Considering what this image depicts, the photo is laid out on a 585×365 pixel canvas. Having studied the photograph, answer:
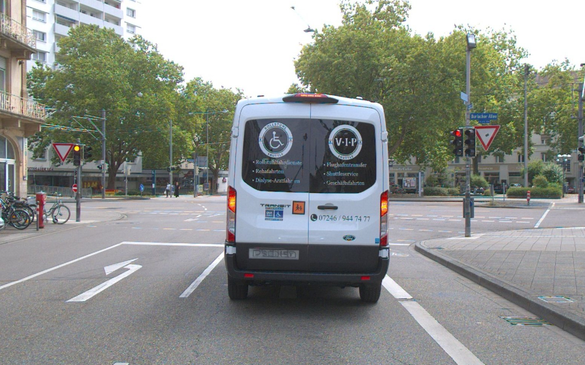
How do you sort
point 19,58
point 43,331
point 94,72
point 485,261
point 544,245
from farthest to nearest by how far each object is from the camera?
point 94,72, point 19,58, point 544,245, point 485,261, point 43,331

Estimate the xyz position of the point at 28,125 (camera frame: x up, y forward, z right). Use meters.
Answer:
(2.96, 33.85, -14.48)

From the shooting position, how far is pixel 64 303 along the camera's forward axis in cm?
798

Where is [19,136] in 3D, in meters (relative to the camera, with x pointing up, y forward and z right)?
(2.33, 32.99, -14.58)

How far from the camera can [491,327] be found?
6632mm

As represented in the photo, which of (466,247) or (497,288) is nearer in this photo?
(497,288)

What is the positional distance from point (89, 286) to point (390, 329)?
5058mm

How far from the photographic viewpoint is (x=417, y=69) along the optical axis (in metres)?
57.3

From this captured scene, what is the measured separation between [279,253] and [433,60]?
5439 centimetres

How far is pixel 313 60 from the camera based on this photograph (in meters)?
60.4

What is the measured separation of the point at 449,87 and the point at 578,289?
171 ft

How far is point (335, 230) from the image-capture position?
7048 millimetres

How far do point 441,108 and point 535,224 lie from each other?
3560 centimetres

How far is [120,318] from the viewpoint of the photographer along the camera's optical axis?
7064 millimetres

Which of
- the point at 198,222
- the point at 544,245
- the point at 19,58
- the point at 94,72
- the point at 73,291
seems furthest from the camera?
the point at 94,72

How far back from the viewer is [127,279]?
10015 mm

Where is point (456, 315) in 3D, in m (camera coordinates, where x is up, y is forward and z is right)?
(-1.52, 7.22, 1.96)

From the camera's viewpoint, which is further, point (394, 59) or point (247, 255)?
point (394, 59)

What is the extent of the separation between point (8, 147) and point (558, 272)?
97.3 feet

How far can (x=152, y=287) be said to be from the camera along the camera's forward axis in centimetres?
905

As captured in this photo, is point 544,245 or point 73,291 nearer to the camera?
point 73,291

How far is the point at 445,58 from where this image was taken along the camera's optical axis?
5846 centimetres

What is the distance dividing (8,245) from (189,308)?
11.4 metres
